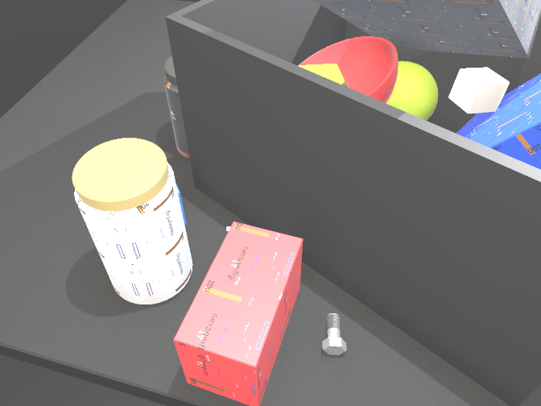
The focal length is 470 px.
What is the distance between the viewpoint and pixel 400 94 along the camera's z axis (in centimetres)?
52.0

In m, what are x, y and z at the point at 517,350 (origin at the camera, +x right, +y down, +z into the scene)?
(0.183, 0.110, 0.364)

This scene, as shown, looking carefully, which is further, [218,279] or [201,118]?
[201,118]

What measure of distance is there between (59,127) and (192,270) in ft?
1.136

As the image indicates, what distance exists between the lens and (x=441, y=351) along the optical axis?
429 millimetres

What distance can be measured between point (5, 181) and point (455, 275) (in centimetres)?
54.7

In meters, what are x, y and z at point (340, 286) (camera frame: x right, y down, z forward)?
(0.071, 0.085, 0.484)

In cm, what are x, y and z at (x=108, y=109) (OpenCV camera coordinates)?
(-24.9, -14.4, 70.9)

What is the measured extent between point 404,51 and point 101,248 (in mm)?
451

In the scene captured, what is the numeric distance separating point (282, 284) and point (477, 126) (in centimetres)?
25.2

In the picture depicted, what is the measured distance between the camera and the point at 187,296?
48.0cm

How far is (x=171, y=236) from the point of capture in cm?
42.0

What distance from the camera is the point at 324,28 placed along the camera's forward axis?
0.621m

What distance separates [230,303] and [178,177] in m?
0.264

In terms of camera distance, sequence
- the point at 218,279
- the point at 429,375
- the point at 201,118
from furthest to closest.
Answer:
the point at 201,118, the point at 429,375, the point at 218,279

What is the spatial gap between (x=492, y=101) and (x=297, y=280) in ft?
0.842

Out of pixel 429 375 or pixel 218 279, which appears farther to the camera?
pixel 429 375

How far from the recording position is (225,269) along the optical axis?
0.403 meters

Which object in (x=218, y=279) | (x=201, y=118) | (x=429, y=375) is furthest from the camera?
(x=201, y=118)

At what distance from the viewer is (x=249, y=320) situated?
370 millimetres

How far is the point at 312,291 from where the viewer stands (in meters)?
0.484

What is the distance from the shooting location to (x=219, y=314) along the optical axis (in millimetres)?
373
